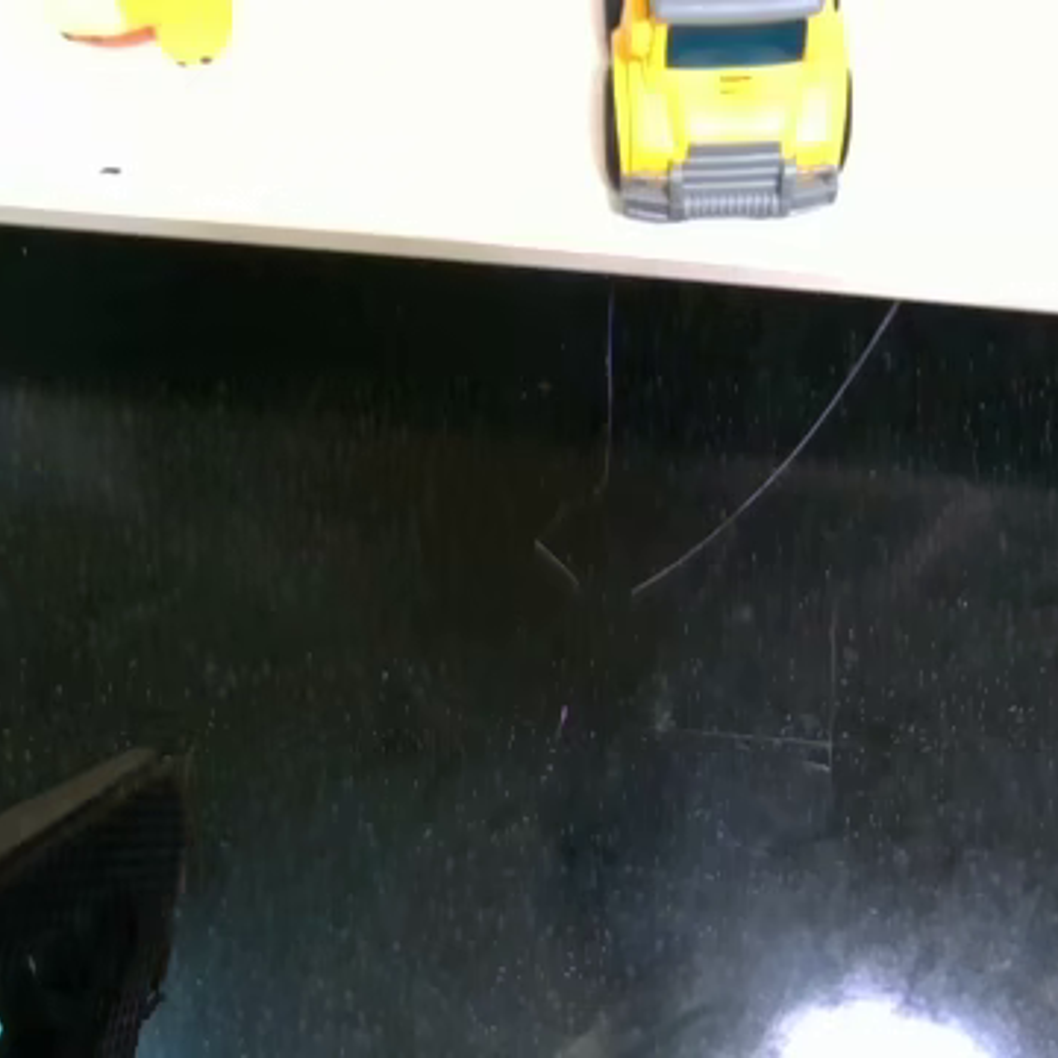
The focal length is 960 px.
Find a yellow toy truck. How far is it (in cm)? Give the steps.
Position in the image: (730, 77)
Opposite edges: (606, 110), (850, 110)
Apparent span = 850 - 606 = 244 px
Actual span: about 5.9 cm
Distance = focal length * actual span / apparent span = 960 * 5.9 / 244 = 23.2 cm
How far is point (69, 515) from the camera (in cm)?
35.4
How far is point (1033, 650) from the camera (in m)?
0.321
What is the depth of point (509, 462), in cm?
34.9
